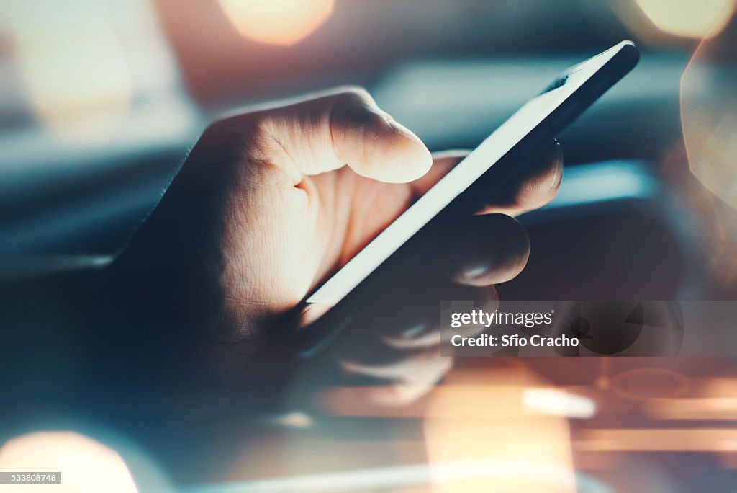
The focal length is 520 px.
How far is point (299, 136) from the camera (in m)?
0.167
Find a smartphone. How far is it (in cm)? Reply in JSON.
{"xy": [453, 203], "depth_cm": 15.2}
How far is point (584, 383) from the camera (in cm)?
16.5
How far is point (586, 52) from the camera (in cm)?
16.0
